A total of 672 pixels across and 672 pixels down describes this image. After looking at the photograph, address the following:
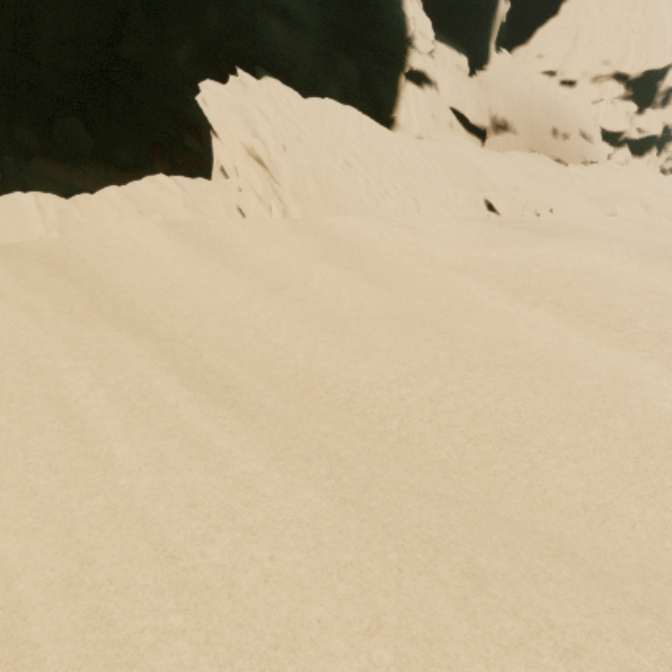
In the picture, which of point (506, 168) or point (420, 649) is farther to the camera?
point (506, 168)

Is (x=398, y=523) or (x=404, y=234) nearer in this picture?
(x=398, y=523)

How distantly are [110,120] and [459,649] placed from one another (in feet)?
86.4

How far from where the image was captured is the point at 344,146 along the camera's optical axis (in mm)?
14402

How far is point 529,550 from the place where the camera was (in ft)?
5.39

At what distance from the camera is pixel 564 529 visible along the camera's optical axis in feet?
5.89

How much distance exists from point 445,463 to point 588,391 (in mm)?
680

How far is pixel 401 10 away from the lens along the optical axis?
83.2ft

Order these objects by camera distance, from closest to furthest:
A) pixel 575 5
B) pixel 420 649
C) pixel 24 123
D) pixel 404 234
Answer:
pixel 420 649 < pixel 404 234 < pixel 24 123 < pixel 575 5

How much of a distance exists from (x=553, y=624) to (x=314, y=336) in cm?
161

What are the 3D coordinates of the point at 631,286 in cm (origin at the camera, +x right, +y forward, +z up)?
(160, 268, 27)

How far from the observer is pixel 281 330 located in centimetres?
267

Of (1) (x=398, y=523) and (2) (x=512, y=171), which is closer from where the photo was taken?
(1) (x=398, y=523)

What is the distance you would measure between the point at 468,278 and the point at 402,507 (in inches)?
63.7

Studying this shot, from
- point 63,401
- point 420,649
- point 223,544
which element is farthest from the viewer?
point 63,401

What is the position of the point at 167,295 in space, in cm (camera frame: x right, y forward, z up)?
(-98, 294, 24)

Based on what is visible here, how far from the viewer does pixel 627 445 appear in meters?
1.94

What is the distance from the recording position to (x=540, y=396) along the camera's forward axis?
2065 millimetres

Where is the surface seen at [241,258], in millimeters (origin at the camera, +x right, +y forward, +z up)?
(-619, 3279, 517)

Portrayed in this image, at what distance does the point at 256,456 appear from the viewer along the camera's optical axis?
189 cm

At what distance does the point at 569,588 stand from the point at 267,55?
21952mm

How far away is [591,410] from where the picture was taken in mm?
2019

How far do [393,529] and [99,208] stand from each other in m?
13.0
